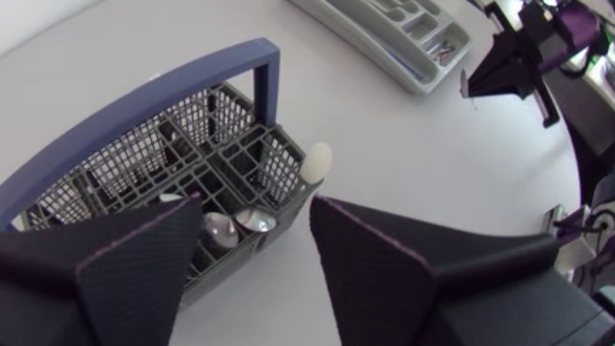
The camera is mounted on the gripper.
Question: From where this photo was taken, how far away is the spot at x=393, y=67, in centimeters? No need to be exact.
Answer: 52 cm.

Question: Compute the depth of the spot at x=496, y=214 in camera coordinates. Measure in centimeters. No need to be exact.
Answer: 43 cm.

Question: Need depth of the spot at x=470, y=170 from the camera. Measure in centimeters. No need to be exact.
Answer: 47 cm.

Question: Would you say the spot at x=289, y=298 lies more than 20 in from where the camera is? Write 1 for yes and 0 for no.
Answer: 0

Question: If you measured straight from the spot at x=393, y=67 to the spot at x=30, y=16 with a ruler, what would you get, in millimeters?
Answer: 723 mm.

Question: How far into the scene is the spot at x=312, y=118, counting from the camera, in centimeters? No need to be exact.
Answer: 46 cm.

